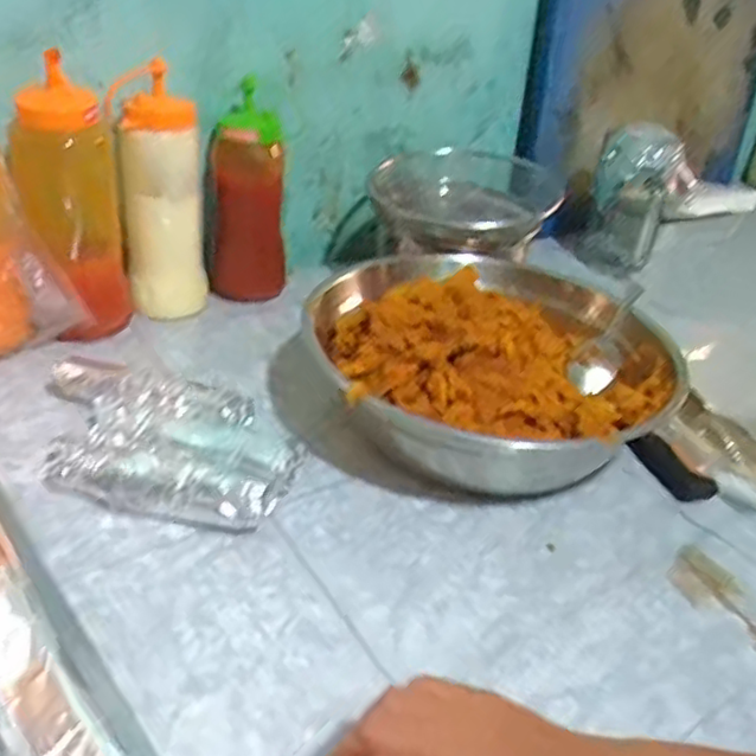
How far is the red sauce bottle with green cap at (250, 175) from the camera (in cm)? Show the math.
Edges: (245, 77), (245, 301)
Real size: about 22.0 cm
Size in the image = 301 - 77 = 224 px
Focal length: about 780 px
Distance = focal length * real size / size in the image = 780 * 22.0 / 224 = 76.6 cm
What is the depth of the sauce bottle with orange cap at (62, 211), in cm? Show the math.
Edges: (45, 50), (90, 340)
Real size: about 24.4 cm
Size in the image = sqrt((90 - 45)^2 + (340 - 50)^2) = 293 px
Distance = focal length * real size / size in the image = 780 * 24.4 / 293 = 65.0 cm
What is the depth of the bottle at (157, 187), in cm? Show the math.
Edges: (152, 59), (185, 317)
Real size: about 23.5 cm
Size in the image = sqrt((185 - 152)^2 + (317 - 59)^2) = 260 px
Distance = focal length * real size / size in the image = 780 * 23.5 / 260 = 70.5 cm
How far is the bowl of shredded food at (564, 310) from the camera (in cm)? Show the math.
Edges: (301, 312), (679, 406)
Real size: about 30.7 cm
Size in the image = sqrt((679 - 301)^2 + (406 - 312)^2) = 390 px
Distance = focal length * real size / size in the image = 780 * 30.7 / 390 = 61.4 cm
